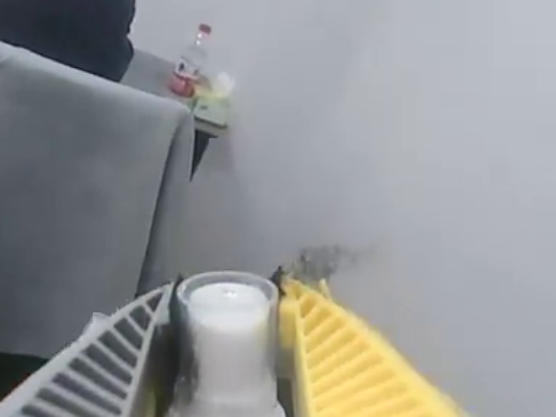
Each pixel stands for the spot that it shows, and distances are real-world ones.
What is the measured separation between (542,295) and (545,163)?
0.221 meters

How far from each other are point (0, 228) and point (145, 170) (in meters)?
0.173

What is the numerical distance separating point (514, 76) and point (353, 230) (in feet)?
1.620

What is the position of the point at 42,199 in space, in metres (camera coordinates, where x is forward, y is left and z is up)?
(0.737, 0.265, 0.010)

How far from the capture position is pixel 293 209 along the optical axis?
1777 mm

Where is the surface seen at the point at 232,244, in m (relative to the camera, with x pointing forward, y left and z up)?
(2.018, 0.138, -0.111)

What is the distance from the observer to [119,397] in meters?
0.100

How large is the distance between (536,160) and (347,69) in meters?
0.721

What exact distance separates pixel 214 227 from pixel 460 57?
107.1 cm

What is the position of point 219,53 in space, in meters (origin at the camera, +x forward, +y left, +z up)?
(2.473, 0.220, 0.590)

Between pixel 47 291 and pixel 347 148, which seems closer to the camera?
pixel 47 291

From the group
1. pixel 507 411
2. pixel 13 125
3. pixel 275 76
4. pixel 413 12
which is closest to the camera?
pixel 13 125

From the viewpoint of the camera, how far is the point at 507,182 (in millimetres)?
1164

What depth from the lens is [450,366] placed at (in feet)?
3.750

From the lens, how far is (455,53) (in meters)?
1.380

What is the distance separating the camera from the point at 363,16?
172.4 cm

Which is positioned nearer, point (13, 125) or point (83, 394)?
point (83, 394)

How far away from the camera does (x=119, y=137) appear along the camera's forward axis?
2.447 ft

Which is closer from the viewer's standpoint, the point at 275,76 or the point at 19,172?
the point at 19,172

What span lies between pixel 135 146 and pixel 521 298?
2.192 ft

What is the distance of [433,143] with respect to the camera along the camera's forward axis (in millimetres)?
1371

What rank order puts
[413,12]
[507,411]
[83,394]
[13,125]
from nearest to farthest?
[83,394], [13,125], [507,411], [413,12]

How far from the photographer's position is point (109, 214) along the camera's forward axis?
30.02 inches
